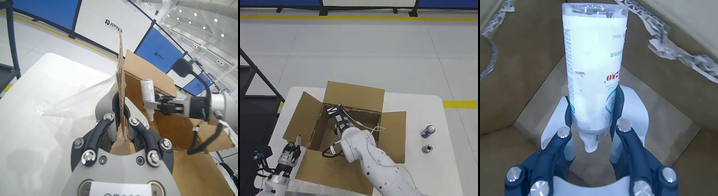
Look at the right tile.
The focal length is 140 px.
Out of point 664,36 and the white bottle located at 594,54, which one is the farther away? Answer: point 664,36
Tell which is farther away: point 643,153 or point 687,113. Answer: point 687,113
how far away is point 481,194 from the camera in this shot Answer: 0.127 meters
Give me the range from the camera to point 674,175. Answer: 0.070 meters
